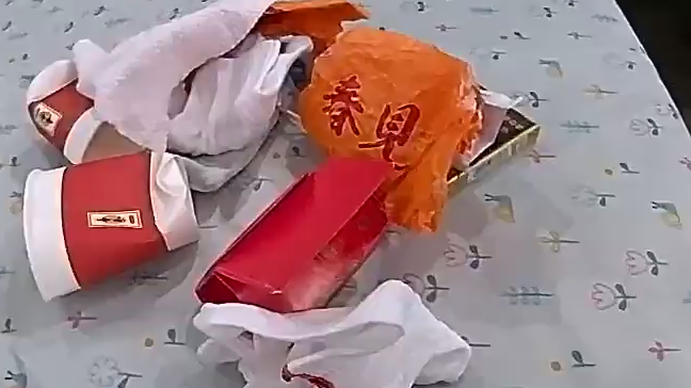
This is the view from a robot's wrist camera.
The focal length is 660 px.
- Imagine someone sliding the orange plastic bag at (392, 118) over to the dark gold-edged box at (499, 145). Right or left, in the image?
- Right
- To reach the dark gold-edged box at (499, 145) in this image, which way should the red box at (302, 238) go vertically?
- Up
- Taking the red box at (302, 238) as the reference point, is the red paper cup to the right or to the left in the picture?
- Left
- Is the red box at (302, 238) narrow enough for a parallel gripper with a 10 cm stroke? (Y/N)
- Y
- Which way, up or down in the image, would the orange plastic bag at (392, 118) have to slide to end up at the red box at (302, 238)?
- Down
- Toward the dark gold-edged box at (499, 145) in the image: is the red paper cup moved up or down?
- Up
